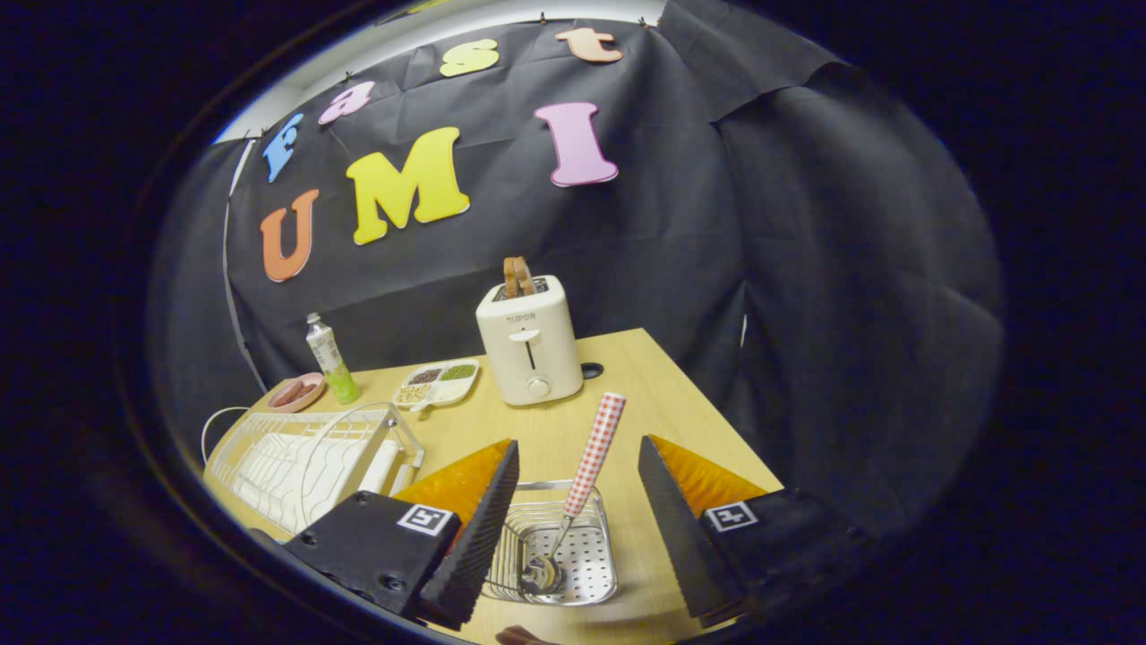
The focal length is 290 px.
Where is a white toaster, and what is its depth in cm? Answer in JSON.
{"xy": [523, 323], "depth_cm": 36.2}
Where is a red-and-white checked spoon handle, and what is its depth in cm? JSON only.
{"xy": [611, 406], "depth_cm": 12.7}
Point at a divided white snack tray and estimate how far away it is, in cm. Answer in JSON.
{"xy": [448, 392], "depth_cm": 45.2}
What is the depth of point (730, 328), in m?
0.804
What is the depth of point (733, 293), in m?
0.764
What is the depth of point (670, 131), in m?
0.576
